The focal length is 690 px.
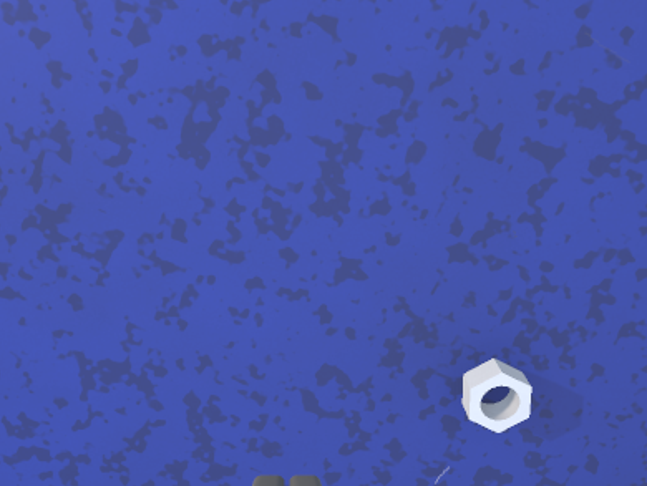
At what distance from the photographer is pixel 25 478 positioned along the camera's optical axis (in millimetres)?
199

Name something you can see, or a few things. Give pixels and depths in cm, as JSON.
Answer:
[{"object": "nut", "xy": [501, 408], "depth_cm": 19.4}]

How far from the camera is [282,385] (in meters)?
0.193

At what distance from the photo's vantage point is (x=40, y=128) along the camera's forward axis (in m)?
0.169

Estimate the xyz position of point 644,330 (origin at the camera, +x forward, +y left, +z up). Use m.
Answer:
(0.192, -0.086, -0.024)

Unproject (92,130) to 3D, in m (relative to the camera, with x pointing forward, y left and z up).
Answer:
(0.170, 0.058, 0.028)

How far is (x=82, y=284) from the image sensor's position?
182 mm

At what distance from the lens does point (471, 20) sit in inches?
6.53

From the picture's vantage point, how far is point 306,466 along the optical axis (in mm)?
202

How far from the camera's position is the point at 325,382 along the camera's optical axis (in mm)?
193

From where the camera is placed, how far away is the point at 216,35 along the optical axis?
16.4 cm
